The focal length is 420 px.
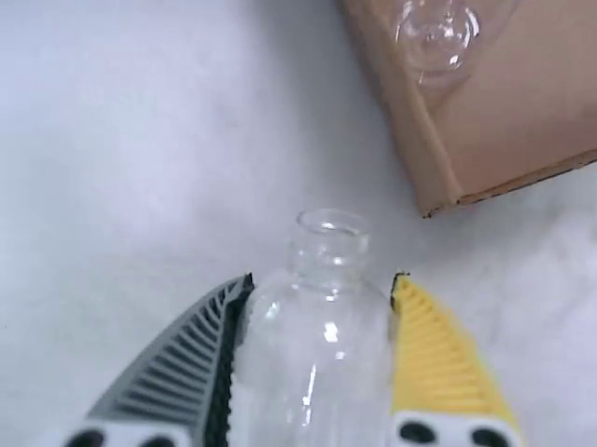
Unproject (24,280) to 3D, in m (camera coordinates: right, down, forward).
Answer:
(-0.143, 0.029, 0.220)

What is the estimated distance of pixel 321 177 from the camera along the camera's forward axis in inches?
7.90

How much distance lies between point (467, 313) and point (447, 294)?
11mm

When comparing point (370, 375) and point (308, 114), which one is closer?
point (370, 375)

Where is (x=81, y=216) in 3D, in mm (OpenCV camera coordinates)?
(-113, -4, 219)

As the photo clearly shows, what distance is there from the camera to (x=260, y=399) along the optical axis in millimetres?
104

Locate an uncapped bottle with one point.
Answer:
[323, 340]

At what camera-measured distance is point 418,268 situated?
18.9 centimetres

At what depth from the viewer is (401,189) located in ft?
0.635

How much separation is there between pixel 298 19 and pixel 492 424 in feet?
0.641

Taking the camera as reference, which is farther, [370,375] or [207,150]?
[207,150]

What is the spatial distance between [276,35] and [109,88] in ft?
0.305

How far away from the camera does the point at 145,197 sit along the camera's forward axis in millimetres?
215

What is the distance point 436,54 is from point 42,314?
0.228 m

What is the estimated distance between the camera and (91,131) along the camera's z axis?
0.733 feet

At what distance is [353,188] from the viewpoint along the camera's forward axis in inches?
7.78

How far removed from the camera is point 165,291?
0.207 m
